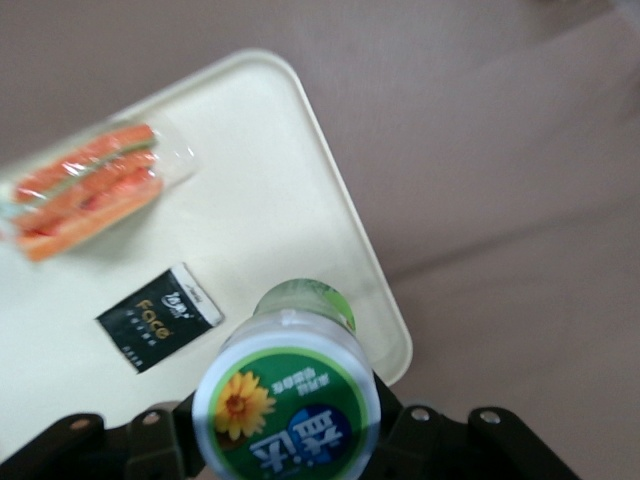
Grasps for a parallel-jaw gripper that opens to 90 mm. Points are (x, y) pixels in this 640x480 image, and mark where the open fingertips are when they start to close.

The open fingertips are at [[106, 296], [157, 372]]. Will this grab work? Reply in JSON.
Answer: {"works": true}

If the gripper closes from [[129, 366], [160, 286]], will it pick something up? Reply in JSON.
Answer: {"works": false, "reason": "finger_hits_object"}

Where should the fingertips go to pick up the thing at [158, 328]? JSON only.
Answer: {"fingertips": [[117, 287], [213, 339]]}

